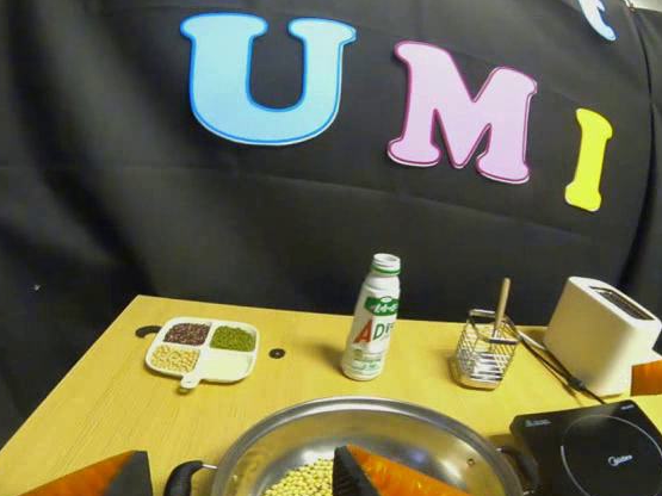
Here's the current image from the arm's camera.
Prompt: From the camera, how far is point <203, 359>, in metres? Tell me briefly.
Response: Depth: 0.493 m.

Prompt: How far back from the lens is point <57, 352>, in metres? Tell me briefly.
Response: It's 0.640 m away.

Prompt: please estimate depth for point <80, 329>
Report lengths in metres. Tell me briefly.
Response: Point <80, 329> sits about 0.667 m away.

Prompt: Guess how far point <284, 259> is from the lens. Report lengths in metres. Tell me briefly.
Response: Looks like 0.772 m.

